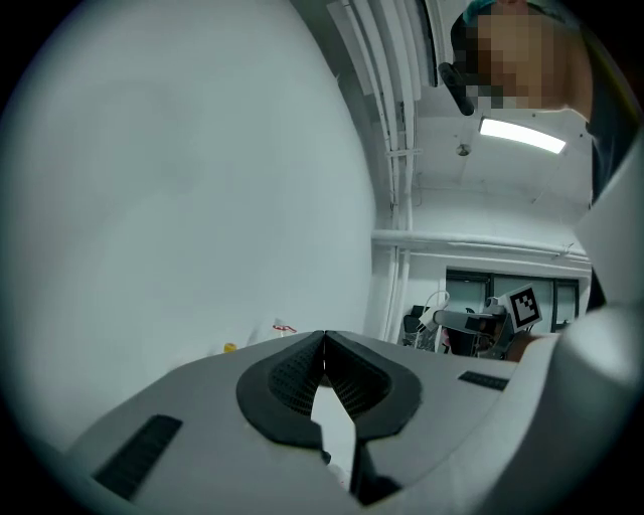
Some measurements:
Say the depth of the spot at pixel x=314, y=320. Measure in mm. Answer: Around 760 mm
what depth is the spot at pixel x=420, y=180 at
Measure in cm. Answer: Around 221.8 cm
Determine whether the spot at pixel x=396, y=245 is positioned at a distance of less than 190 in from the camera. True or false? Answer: True
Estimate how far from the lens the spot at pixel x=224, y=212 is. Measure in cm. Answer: Around 31.6 cm
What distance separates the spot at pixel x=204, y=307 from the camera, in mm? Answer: Around 285 mm
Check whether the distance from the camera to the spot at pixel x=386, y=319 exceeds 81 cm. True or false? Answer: True
